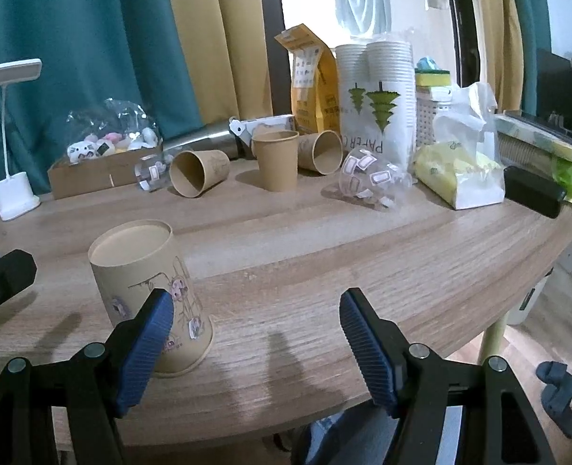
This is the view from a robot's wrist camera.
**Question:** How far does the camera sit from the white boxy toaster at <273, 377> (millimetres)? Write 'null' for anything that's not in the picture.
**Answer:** null

